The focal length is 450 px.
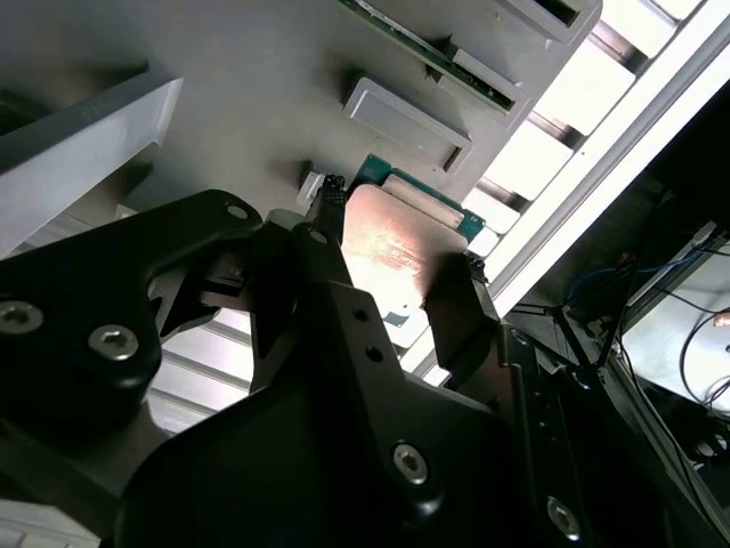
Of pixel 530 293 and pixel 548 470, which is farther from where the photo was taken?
pixel 530 293

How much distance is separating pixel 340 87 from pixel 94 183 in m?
0.107

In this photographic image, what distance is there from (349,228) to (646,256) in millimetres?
1173

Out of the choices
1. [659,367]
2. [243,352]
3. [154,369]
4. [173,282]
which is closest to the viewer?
[154,369]

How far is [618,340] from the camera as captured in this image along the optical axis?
3.808 ft

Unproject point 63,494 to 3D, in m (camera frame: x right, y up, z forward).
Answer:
(-0.038, -0.028, 0.057)

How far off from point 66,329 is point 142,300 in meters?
0.012

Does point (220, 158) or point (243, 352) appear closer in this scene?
point (220, 158)

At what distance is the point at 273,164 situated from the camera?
0.718 ft

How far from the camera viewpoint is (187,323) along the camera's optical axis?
102 mm

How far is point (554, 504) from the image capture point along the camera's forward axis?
69mm

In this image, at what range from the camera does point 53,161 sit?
4.90 inches

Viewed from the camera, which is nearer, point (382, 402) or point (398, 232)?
point (382, 402)

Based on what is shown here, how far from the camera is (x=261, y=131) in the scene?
210 mm

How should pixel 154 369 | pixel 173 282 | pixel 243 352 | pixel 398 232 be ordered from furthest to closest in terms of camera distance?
1. pixel 243 352
2. pixel 398 232
3. pixel 173 282
4. pixel 154 369

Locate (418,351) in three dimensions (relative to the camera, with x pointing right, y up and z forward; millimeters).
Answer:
(36, -51, 294)

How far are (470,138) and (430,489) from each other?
180mm

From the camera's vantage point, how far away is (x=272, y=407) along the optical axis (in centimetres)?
7.0

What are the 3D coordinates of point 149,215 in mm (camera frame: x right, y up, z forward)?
(-44, 12, 92)

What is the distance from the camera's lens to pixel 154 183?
0.699 ft

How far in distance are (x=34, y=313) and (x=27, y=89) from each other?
0.194 m

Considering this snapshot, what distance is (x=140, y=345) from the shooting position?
0.216ft

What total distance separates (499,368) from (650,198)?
1.248 metres
